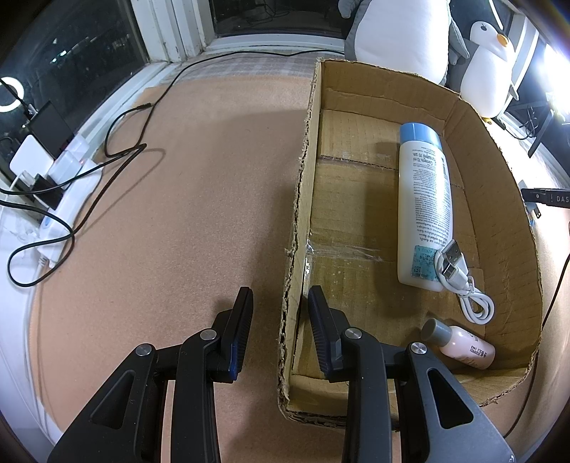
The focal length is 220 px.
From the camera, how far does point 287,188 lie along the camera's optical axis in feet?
0.54

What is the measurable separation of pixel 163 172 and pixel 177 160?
1.7 cm

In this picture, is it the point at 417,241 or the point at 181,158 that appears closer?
the point at 417,241

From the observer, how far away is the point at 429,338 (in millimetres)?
106

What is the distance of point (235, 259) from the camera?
0.474 ft

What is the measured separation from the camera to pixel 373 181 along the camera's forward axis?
16.3cm

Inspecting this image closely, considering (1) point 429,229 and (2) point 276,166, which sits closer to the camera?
(1) point 429,229

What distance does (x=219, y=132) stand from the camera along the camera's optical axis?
0.20 m

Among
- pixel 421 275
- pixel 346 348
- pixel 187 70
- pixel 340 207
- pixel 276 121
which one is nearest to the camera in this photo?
pixel 346 348

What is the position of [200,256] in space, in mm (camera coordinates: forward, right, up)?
(146, -58, -13)

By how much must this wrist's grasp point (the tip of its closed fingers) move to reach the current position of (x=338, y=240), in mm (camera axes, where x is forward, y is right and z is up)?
(15, 38, 34)

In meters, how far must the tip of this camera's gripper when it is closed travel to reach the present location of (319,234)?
0.05

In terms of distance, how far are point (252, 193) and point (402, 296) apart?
0.432ft

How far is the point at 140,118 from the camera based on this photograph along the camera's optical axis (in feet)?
0.73

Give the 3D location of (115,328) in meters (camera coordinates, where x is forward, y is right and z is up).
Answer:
(0.123, -0.130, -0.070)

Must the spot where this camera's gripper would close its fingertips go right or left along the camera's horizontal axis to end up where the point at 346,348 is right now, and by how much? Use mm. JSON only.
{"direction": "right", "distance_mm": 24}

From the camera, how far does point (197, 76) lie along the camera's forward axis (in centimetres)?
26.1

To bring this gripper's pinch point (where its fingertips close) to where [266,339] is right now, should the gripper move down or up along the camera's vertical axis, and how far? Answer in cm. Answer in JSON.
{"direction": "down", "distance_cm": 2.7}

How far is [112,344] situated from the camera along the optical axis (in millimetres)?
118

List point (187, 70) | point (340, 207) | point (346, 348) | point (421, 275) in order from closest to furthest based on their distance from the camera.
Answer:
point (346, 348) < point (421, 275) < point (340, 207) < point (187, 70)

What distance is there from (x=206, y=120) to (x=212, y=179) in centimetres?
8.9

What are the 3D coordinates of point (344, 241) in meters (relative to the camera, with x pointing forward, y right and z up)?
(0.145, 0.042, -0.002)

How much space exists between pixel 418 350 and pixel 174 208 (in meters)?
0.18

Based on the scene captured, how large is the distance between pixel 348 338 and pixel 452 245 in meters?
0.09

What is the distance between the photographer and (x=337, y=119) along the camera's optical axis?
0.638ft

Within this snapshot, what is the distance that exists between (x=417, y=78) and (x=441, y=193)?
0.13 meters

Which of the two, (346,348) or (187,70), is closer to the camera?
(346,348)
